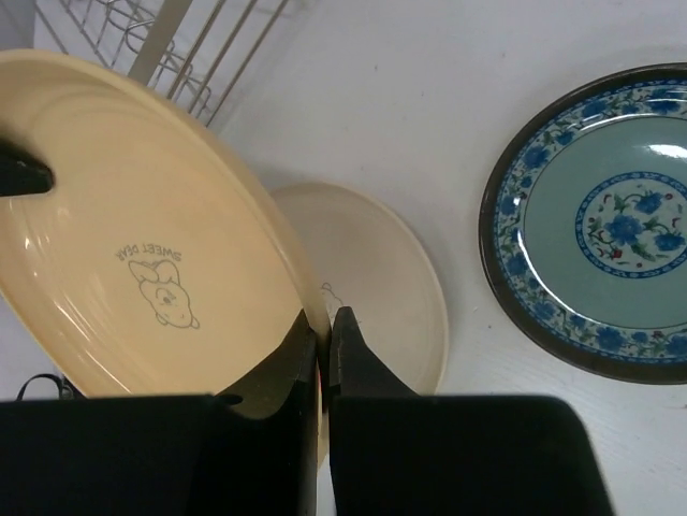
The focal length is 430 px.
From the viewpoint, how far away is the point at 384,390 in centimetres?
7.7

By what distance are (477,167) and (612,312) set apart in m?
0.11

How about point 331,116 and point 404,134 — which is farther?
point 331,116

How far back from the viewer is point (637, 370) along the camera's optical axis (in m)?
0.21

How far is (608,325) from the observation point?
0.22 metres

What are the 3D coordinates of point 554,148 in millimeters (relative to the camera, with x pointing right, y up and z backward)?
(111, 59, -223)

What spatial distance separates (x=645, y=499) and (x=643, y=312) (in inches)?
4.19

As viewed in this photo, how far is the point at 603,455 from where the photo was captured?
0.24 m

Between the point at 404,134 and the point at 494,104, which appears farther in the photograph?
the point at 404,134

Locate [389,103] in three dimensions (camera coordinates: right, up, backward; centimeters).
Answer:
(2.8, 10.3, -27.7)

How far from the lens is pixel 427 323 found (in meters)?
0.28

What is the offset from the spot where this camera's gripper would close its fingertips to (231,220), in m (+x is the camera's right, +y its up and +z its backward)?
(-0.035, 0.033, 0.000)

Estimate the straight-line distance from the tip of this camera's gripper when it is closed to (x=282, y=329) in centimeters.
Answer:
2.3

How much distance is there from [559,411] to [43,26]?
0.62 m

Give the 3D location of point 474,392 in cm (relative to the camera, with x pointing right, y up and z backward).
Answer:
(8.3, -8.4, -27.1)

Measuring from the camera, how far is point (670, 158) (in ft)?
0.66

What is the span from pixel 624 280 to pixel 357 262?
160 millimetres

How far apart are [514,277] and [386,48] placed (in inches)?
6.51

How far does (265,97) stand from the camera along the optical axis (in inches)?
12.83

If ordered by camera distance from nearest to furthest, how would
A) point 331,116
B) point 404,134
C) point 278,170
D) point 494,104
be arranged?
point 494,104
point 404,134
point 331,116
point 278,170

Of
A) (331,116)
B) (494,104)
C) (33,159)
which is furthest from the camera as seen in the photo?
(331,116)

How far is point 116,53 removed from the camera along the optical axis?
0.40m

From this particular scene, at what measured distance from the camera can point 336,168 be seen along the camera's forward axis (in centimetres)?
30.2

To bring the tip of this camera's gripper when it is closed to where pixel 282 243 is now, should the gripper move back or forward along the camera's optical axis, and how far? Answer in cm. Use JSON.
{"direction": "back", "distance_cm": 3.3}

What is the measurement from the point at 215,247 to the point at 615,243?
19.6 cm

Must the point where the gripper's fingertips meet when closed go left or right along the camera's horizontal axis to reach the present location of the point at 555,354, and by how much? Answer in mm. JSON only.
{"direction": "right", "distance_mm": 116}

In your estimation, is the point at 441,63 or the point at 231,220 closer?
the point at 231,220
